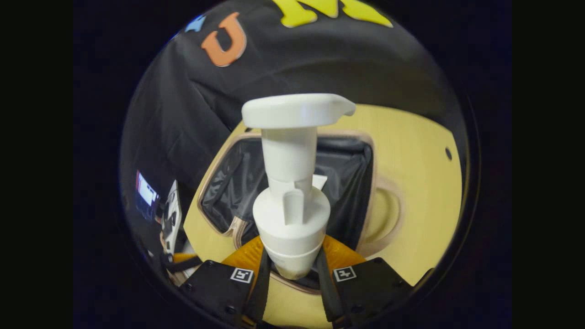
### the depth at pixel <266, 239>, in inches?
3 inches

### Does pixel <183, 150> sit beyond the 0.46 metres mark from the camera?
yes

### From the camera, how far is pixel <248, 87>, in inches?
19 inches

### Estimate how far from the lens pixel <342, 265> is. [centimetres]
8 centimetres

